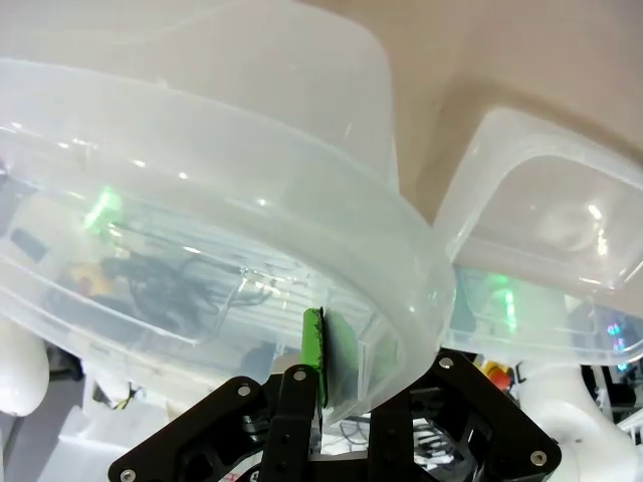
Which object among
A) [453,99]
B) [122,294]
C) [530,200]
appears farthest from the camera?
[530,200]

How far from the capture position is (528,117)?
0.250 meters

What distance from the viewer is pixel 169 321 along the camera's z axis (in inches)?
8.74

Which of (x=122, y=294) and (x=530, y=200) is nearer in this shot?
(x=122, y=294)

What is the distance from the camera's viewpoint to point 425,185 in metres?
0.312

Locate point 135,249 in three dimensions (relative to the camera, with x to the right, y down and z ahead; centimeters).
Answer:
(-13.1, 0.1, 22.8)

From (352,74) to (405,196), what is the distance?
12.0 cm

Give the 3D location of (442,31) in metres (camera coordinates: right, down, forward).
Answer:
(0.084, -0.156, 0.222)

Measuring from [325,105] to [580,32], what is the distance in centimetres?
21.7

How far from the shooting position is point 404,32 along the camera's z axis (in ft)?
0.746

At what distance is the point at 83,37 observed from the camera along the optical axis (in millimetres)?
239

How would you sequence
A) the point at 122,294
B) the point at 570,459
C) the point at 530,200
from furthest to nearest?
the point at 570,459 → the point at 530,200 → the point at 122,294

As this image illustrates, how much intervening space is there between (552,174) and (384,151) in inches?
6.21

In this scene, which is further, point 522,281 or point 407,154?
point 522,281

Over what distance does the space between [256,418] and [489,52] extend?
0.273 m

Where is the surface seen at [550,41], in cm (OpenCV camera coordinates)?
(16.9, -15.6, 20.7)

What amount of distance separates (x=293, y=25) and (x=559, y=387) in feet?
1.800

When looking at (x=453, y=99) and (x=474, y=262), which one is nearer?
(x=453, y=99)

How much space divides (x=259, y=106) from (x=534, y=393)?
0.517 meters

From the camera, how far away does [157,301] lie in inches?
8.80

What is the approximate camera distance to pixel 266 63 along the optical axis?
10.03 inches

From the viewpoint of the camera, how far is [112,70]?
258 mm

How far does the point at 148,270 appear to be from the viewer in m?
0.227
